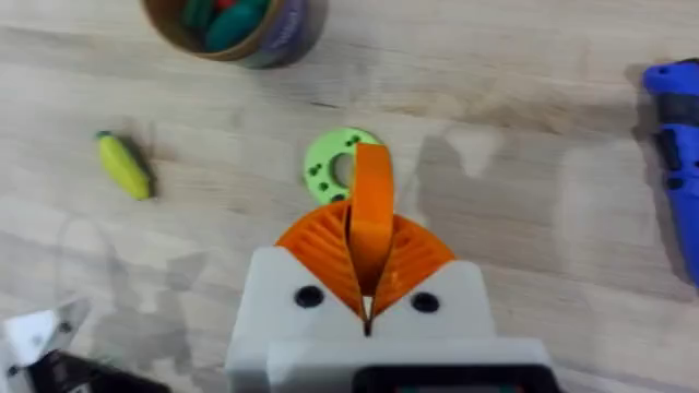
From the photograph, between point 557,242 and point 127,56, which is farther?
point 127,56

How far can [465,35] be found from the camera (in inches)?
15.54

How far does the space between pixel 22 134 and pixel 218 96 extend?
0.977 feet

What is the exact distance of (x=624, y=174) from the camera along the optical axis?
1.223 feet

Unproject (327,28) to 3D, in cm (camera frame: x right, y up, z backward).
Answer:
(-2.9, 17.2, -42.6)

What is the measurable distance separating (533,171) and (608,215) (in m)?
0.079

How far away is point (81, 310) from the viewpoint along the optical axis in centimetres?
35.0

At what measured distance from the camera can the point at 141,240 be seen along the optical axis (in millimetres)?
505

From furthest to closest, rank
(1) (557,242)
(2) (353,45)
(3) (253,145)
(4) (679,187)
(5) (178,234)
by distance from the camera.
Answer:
(5) (178,234), (3) (253,145), (2) (353,45), (1) (557,242), (4) (679,187)

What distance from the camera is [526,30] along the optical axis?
0.382m

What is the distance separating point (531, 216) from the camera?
0.395 meters

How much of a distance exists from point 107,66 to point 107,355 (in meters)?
0.379

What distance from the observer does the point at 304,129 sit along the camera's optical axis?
0.441 m

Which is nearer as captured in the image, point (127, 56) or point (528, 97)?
point (528, 97)

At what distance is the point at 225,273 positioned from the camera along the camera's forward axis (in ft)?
1.577

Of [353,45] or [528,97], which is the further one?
[353,45]

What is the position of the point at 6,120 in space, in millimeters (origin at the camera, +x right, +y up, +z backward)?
(-469, 94, -537)

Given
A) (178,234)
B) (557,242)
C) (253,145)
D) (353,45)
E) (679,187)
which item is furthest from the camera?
(178,234)

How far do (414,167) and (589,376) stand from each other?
26.9cm

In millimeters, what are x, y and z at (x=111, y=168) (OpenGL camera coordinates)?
(-282, 25, -464)

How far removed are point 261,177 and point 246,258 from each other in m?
0.098

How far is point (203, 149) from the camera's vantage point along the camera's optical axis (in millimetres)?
472

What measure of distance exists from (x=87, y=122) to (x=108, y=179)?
7.7cm
